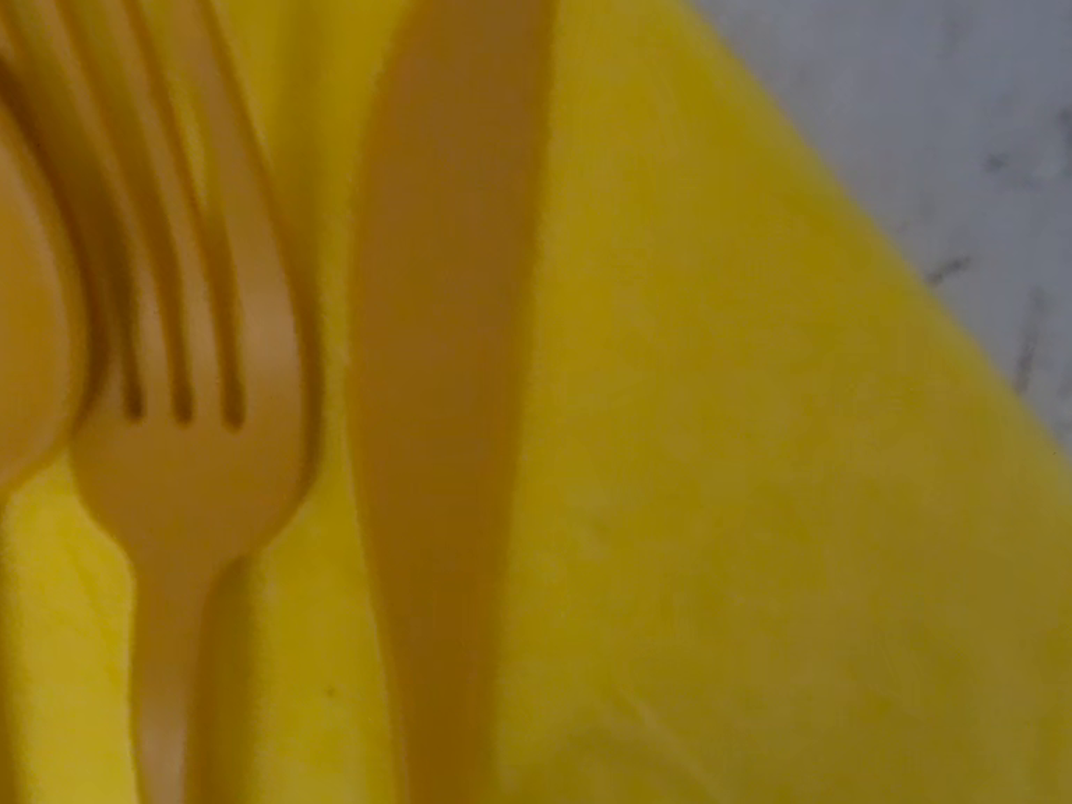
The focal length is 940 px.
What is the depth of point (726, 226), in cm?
7.2
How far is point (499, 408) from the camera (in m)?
0.079
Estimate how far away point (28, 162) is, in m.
0.072
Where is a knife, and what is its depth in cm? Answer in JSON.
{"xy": [465, 81], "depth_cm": 7.1}
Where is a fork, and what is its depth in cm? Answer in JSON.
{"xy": [196, 437], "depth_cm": 8.2}
